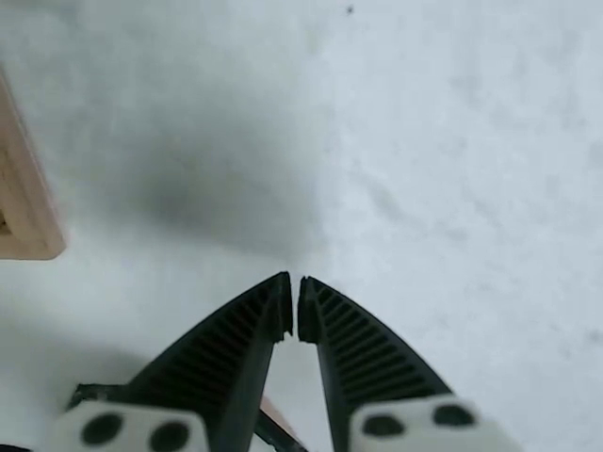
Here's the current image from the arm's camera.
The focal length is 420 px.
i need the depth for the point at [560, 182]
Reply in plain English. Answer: Approximately 113 mm.
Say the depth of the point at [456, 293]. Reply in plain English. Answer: Approximately 134 mm.
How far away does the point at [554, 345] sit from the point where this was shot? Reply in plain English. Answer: Roughly 140 mm.
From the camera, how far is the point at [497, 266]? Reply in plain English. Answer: About 128 mm from the camera.
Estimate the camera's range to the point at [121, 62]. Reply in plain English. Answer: 109 mm from the camera.
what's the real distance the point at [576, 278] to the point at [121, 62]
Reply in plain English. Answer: It comes to 141 mm.
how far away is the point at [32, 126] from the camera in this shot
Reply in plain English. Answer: I'd say 120 mm.
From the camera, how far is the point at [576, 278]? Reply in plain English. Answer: Maybe 127 mm.
